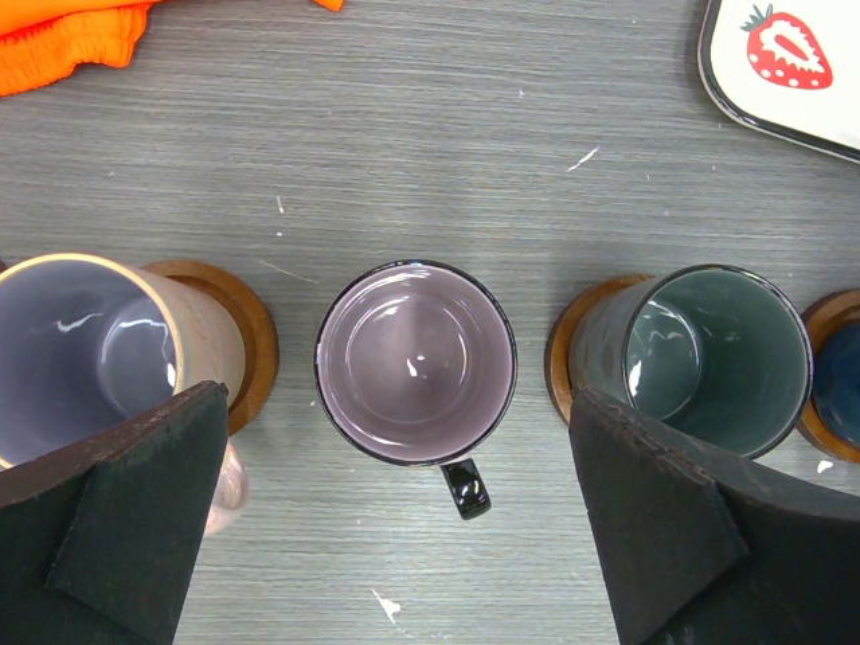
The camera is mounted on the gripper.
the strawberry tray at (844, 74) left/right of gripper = right
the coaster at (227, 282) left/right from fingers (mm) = left 100
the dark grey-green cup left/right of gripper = right
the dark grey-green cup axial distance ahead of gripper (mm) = 131
